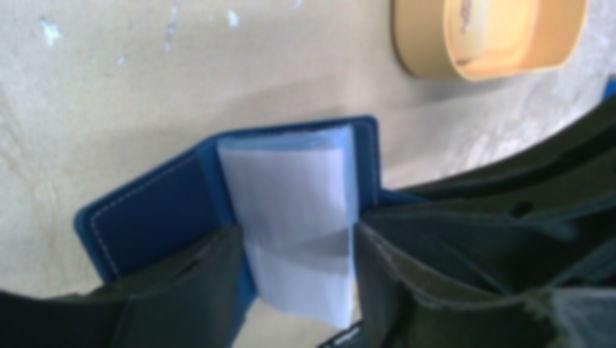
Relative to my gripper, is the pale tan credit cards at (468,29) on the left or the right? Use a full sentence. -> Aligning the TCP with the pale tan credit cards at (468,29) requires a shift to the right.
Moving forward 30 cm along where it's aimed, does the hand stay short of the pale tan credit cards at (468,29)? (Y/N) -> N
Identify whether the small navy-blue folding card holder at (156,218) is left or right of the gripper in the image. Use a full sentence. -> Measured against the claw, the small navy-blue folding card holder at (156,218) lies left.
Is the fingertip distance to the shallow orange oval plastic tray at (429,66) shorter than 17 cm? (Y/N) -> Y
